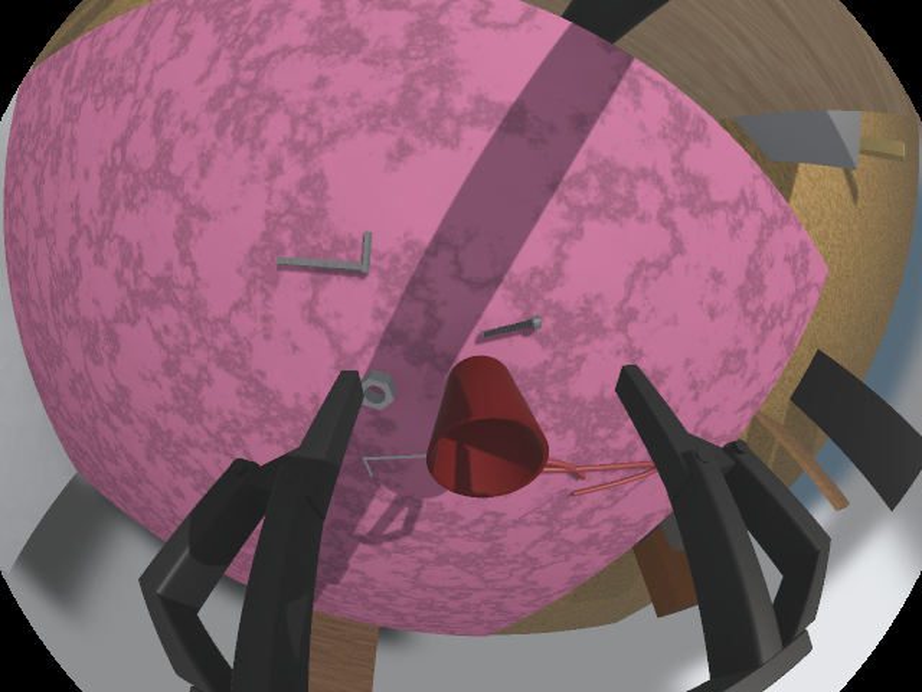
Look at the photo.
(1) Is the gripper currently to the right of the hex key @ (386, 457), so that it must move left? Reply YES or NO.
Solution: YES
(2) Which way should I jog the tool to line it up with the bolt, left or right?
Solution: right
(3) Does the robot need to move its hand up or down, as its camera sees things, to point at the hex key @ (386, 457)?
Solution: down
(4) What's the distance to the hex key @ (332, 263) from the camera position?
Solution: about 0.195 metres
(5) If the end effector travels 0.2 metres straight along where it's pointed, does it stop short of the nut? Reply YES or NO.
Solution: NO
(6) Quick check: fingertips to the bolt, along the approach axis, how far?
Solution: about 0.113 metres
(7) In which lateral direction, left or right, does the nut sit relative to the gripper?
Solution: left
